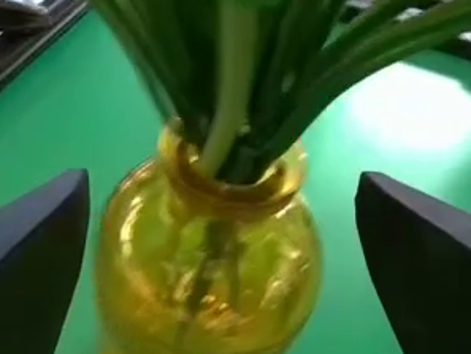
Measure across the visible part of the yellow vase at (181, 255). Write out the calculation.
Physical size ≈ 4.9 cm
Opposite edges: (99, 255), (321, 255)
Size in pixels = 321 − 99 = 222 px
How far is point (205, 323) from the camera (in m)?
0.102
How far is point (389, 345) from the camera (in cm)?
21.0
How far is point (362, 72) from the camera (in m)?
0.076
